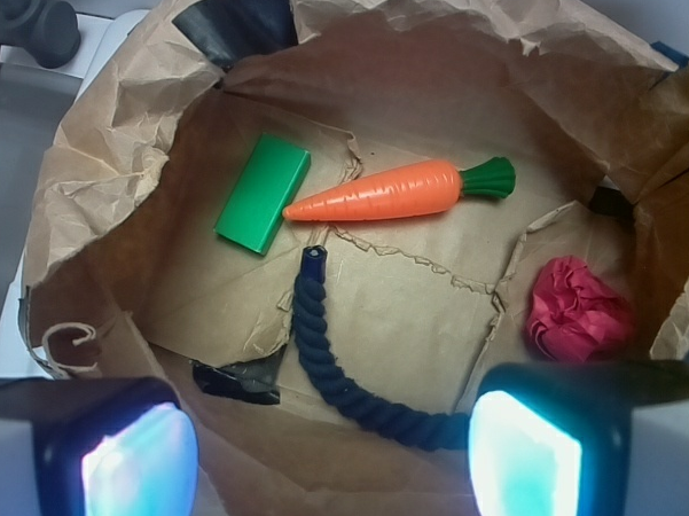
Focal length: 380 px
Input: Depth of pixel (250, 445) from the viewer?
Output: 6.1 inches
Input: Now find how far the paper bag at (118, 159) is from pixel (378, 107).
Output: 6.0 inches
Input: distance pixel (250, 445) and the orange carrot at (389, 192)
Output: 5.4 inches
